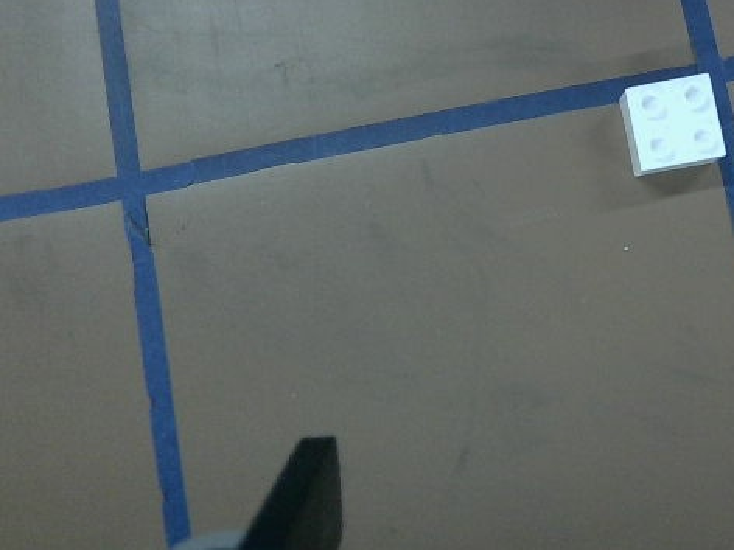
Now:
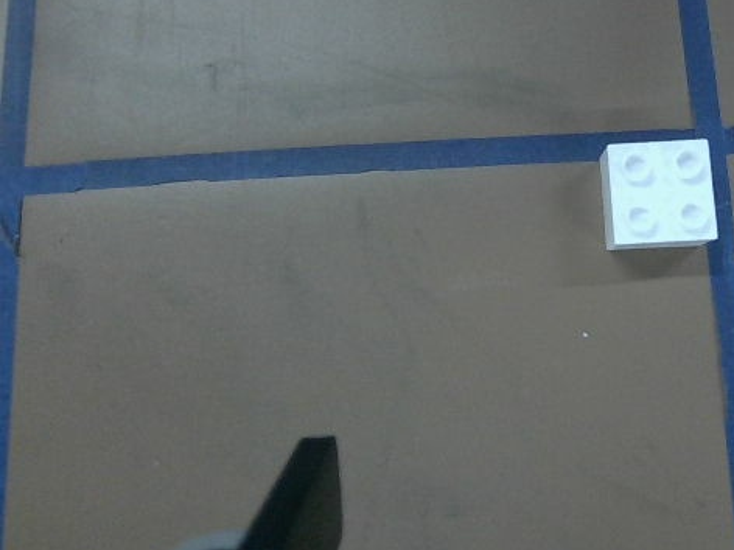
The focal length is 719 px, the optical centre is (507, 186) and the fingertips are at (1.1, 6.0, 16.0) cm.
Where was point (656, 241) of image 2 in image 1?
[675, 164]
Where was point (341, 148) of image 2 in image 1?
[401, 120]
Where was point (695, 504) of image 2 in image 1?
[733, 372]
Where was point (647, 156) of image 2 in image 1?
[659, 94]
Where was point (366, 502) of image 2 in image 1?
[467, 401]
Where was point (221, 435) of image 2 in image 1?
[343, 367]
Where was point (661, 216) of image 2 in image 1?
[677, 143]
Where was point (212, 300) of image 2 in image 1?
[316, 260]
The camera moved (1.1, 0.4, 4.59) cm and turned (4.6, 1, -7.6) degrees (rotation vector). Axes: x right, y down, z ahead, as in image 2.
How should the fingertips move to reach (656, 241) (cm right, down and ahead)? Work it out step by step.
Match in image 1: (675, 164)
Lens distortion: small
Without the rotation = (675, 164) rotated by (-4.6, -1, 7.6) degrees = (660, 243)
Parallax in x = 660 - 656 = 4 px, too small to triangulate
Depth ≈ 22.0 cm
Right of the camera = (x - centre x) * depth / focal length = (656 - 507) * 22.0 / 719 = 4.6 cm
Down from the camera = (y - centre y) * depth / focal length = (241 - 186) * 22.0 / 719 = 1.7 cm
From the fingertips = (right, down, depth) - fingertips = (4.6, 1.7, 22.0) - (1.1, 6.0, 16.0) = (3.5, -4.3, 6.0) cm
Is that point where the fingertips would close? no
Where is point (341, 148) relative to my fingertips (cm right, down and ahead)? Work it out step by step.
Match in image 1: (401, 120)
Lens distortion: small
Without the rotation = (401, 120) rotated by (-4.6, -1, 7.6) degrees = (395, 163)
Parallax in x = 395 - 341 = 54 px
Pixels from centre = 395 - 507 = -112 px
Depth = (focal length * move right - pixels from centre * move ahead) / parallax = (719 * 1.1 - (-112) * 4.59) / 54 = (790.9 - (-514.08)) / 54 = 1304.98 / 54 = 24.2 cm
Right of the camera = (x - centre x) * depth / focal length = (341 - 507) * 24.2 / 719 = -5.6 cm
Down from the camera = (y - centre y) * depth / focal length = (148 - 186) * 24.2 / 719 = -1.3 cm
From the fingertips = (right, down, depth) - fingertips = (-5.6, -1.3, 24.2) - (1.1, 6.0, 16.0) = (-6.7, -7.3, 8.2) cm
Is that point where the fingertips would close? no
